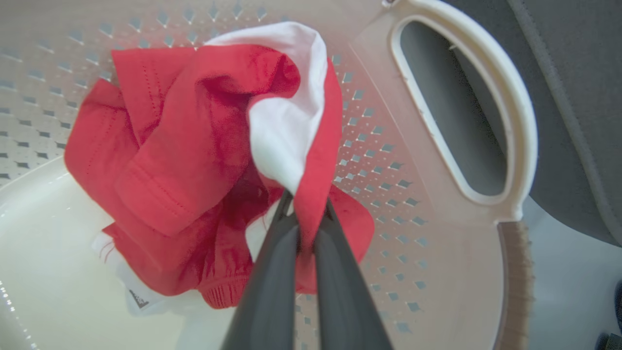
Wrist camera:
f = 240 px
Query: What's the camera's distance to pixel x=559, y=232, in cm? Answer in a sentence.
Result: Pixel x=559, y=232 lies at roughly 38.1cm from the camera.
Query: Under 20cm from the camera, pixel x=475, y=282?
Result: yes
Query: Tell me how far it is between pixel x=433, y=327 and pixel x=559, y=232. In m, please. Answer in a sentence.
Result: The distance from pixel x=433, y=327 to pixel x=559, y=232 is 0.446m.
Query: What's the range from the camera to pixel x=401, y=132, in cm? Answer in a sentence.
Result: Pixel x=401, y=132 sits 12.8cm from the camera.
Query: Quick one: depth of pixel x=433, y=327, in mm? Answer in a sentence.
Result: The z-distance from the camera to pixel x=433, y=327 is 117mm.
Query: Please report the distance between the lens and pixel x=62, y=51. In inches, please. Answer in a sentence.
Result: Measured from the camera, pixel x=62, y=51 is 4.0in away.
